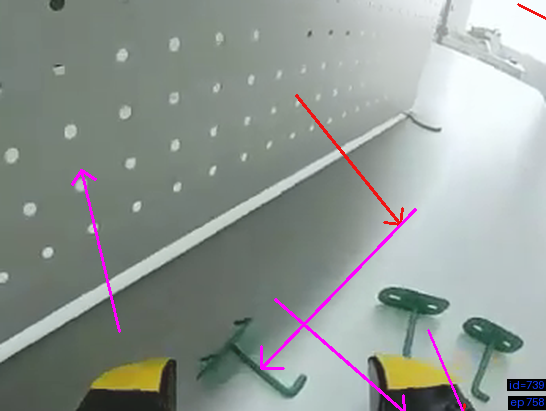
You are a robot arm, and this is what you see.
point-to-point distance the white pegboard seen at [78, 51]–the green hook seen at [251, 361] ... 6 inches
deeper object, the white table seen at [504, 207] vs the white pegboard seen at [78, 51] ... the white table
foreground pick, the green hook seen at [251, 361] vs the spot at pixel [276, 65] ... the green hook seen at [251, 361]
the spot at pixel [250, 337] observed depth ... 6 inches
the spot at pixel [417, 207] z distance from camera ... 11 inches
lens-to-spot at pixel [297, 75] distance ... 8 inches
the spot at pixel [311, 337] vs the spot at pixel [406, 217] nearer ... the spot at pixel [311, 337]
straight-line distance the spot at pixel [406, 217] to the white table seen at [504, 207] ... 6 inches
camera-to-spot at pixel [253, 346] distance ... 6 inches
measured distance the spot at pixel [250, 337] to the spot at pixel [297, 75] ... 6 inches
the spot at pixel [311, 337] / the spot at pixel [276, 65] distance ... 6 inches
